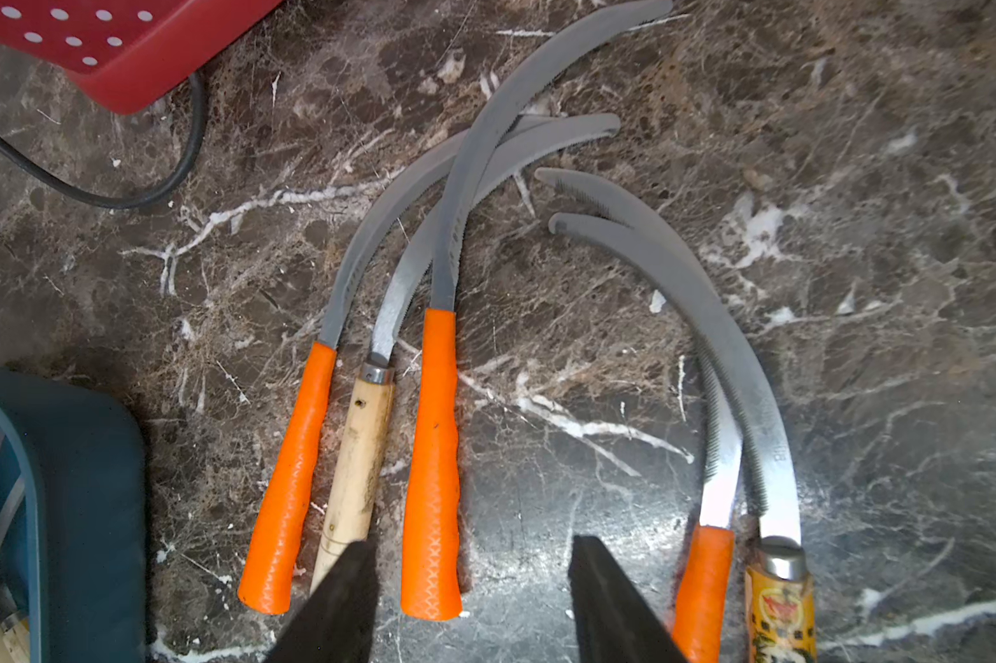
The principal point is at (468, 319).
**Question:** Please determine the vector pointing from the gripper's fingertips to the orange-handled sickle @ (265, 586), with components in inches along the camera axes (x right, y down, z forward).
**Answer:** -4.6, 3.5, 5.7

